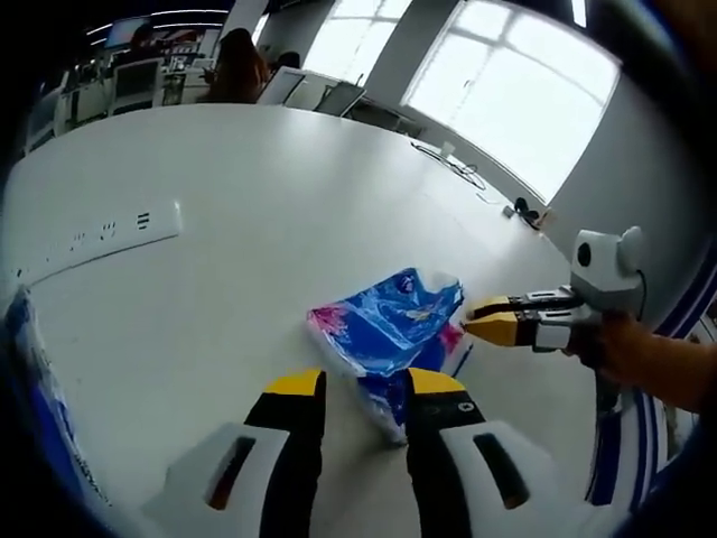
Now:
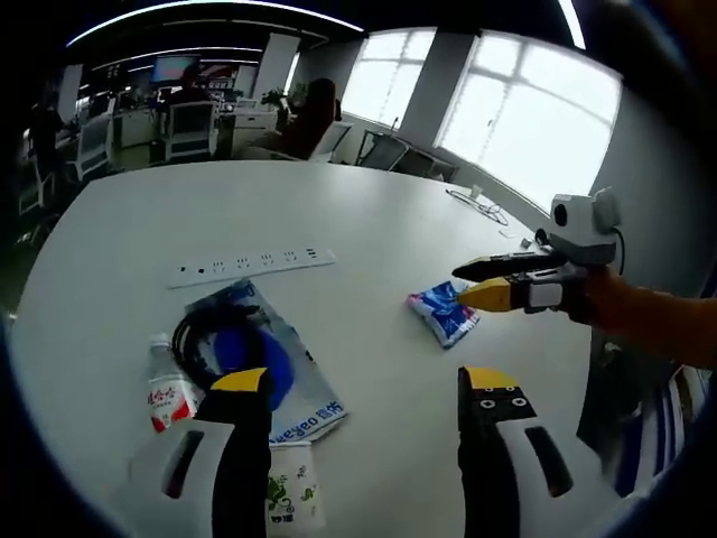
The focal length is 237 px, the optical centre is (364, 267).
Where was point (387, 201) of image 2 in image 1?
[324, 141]
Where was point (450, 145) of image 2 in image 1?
[419, 104]
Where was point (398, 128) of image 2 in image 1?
[362, 85]
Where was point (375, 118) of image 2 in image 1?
[339, 75]
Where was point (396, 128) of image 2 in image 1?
[360, 85]
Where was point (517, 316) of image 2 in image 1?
hidden
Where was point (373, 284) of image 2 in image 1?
[235, 282]
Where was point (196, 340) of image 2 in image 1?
out of view
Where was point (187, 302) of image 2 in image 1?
out of view
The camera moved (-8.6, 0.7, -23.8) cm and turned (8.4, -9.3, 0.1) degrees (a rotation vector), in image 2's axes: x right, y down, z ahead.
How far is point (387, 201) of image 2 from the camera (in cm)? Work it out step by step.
Match in image 1: (324, 141)
Lens distortion: too large to triangulate
Depth by eye ≈ 76.6 cm
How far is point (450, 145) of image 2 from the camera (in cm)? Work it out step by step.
Match in image 1: (419, 104)
Lens distortion: too large to triangulate
Depth by eye ≈ 233.1 cm
